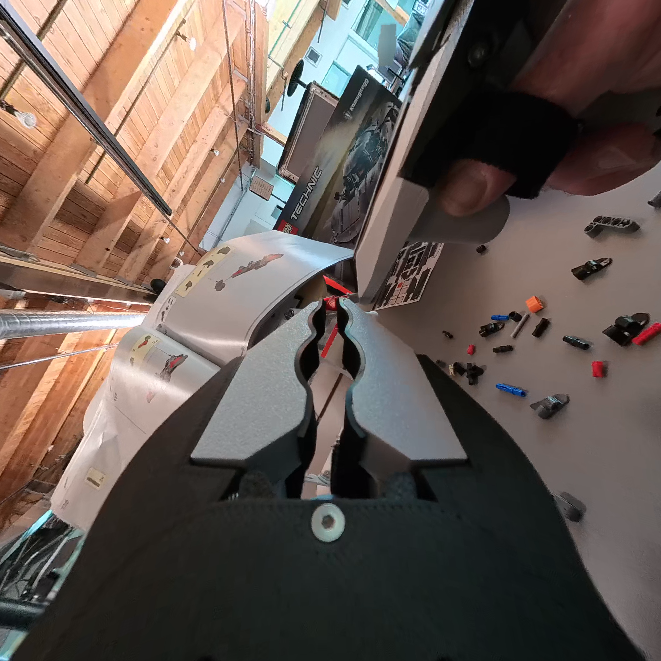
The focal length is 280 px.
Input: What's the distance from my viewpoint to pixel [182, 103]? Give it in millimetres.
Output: About 4085 millimetres from the camera.
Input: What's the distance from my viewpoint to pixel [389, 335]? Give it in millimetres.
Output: About 104 millimetres from the camera.
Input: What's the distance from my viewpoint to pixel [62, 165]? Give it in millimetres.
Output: About 2749 millimetres from the camera.
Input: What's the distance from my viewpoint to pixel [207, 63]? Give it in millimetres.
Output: About 4129 millimetres from the camera.
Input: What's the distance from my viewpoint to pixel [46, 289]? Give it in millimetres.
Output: About 2118 millimetres from the camera.
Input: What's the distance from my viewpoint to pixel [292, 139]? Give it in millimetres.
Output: About 839 millimetres from the camera.
